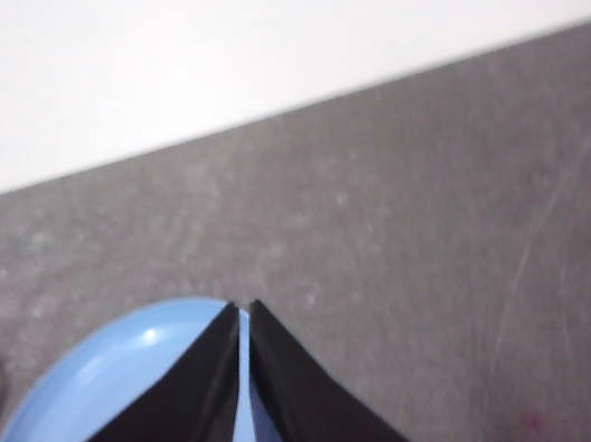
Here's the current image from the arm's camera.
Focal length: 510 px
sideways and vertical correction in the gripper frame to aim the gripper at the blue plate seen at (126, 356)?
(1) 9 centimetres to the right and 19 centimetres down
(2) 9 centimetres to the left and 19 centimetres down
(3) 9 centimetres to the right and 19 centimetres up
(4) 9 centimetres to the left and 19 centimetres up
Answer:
2
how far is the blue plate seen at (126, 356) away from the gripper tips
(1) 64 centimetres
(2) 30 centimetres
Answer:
2
